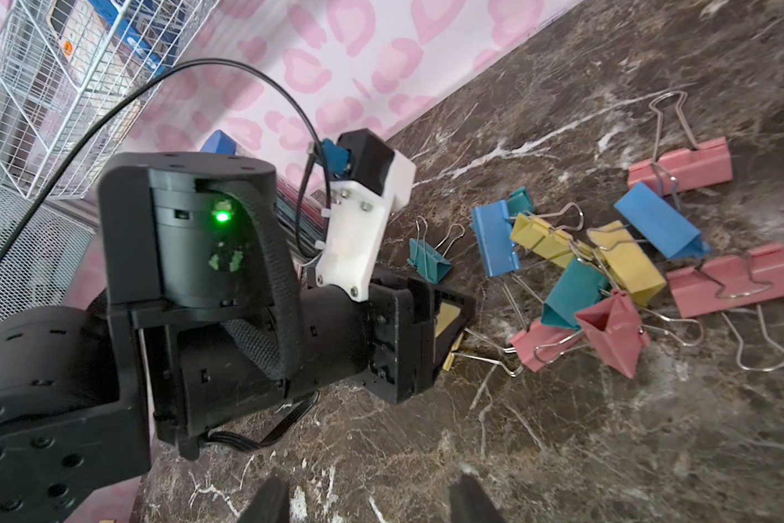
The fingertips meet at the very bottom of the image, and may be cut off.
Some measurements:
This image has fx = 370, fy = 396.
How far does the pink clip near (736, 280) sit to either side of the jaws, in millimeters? right by 201
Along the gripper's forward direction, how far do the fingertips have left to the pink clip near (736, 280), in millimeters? 120
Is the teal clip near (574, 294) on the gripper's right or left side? right
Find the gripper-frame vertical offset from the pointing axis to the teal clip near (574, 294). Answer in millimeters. down by 26
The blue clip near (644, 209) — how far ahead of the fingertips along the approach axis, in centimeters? 17.1
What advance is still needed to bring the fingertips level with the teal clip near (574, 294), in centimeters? 15.7
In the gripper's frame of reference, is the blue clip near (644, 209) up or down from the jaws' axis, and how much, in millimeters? up by 24
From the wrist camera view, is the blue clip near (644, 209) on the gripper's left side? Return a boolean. False
